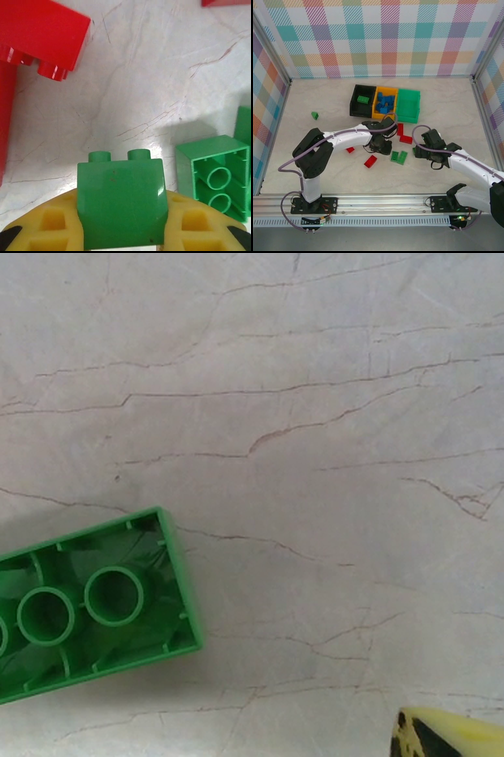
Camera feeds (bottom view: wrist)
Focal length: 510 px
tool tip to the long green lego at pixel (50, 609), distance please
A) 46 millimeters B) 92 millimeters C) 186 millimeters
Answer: A) 46 millimeters
